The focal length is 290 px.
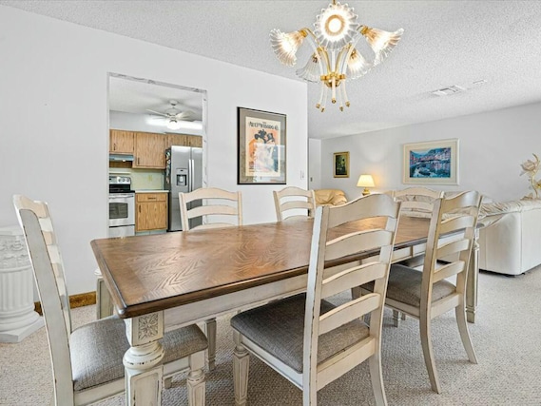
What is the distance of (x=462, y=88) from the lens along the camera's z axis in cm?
395

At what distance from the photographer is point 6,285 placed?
1.95 meters

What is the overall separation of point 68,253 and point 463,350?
9.87ft

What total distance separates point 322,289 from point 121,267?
69 cm

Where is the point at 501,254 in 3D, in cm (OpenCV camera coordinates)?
(257, 57, 316)

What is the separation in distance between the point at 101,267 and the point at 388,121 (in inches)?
248

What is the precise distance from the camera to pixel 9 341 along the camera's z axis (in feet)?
6.17

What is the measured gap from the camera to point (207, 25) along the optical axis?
7.92 ft

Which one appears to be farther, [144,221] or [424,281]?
[144,221]

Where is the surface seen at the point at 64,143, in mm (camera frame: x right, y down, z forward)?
(-1697, -493, 2382)

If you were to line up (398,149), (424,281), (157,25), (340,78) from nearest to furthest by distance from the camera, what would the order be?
(424,281), (340,78), (157,25), (398,149)

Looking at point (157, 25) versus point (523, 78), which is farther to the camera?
point (523, 78)

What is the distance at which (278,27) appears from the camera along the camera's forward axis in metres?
2.39

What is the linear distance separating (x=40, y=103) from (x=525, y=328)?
4.04m

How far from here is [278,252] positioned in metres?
1.21

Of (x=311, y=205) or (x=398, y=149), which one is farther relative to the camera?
(x=398, y=149)

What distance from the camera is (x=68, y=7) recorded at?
218 cm

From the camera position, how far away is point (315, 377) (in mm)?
951

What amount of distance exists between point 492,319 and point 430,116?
15.1 ft

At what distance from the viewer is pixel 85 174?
97.4 inches

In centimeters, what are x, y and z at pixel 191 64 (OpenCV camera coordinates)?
(-81, -143, 298)

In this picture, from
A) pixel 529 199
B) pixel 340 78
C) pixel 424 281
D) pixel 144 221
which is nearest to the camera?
pixel 424 281

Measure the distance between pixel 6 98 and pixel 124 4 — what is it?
3.72 feet
